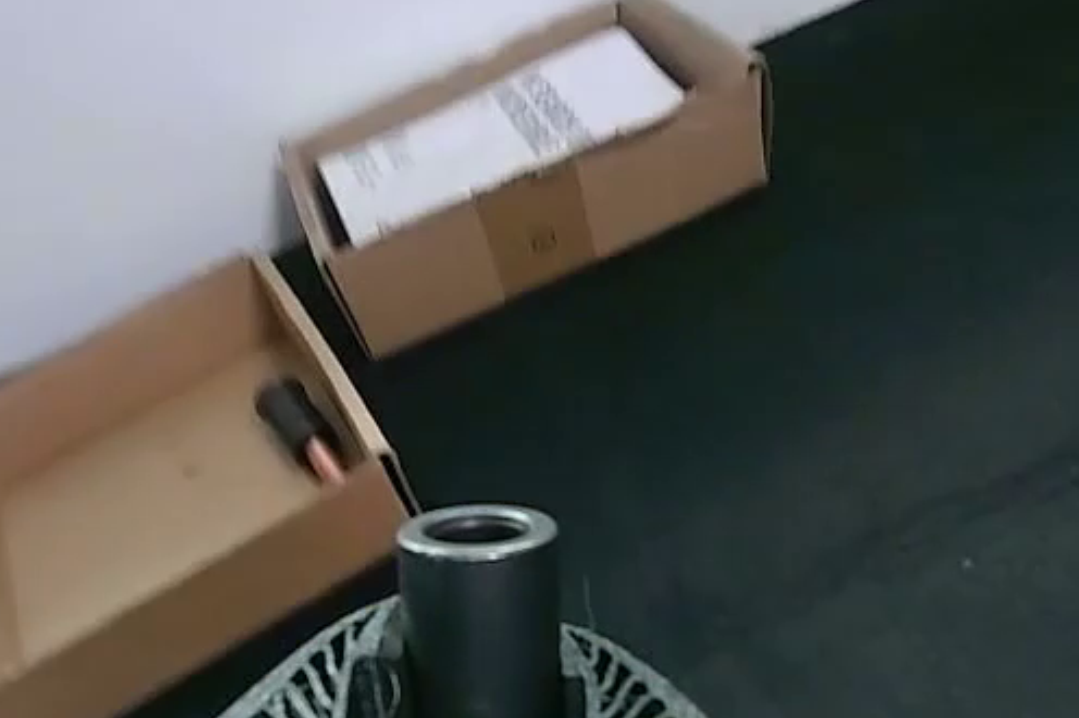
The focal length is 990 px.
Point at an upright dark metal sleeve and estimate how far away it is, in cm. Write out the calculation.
Location: (477, 697)
Edges: (408, 672), (560, 665)
Apparent span = sqrt((560 - 408)^2 + (672 - 665)^2) = 152 px
Real span: about 1.9 cm
Distance from the camera = focal length * real span / apparent span = 990 * 1.9 / 152 = 12.4 cm
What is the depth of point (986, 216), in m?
0.370
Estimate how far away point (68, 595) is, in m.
0.368
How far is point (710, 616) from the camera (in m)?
0.290
